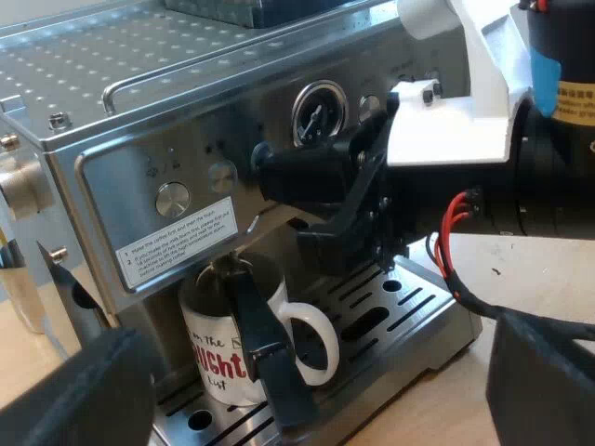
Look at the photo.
Which object lies further away from the lens, the white mug located at x=209, y=362 or the dark handle located at x=261, y=342? Reply in plain English.
=> the white mug
is the point at x=132, y=239 closer than 600 mm to the camera
=> Yes.
Which object lies further away from the lens, the point at x=328, y=230 or the point at x=148, y=402? Reply in plain English.
=> Probably the point at x=328, y=230.
Checking: how far is the point at x=560, y=230 from my camera right now in millimeters? No need to be exact. Reply in plain English.
=> Depth: 227 mm.
What's the depth to the point at x=126, y=150 in millimeters? No need to be exact. Reply in plain English.
=> Somewhere near 261 mm.
how far away is the dark handle located at x=261, y=342 from the point at x=164, y=63
(Unit: millimeters) No need to be exact. Reply in plain English.
=> Roughly 164 mm in a straight line.
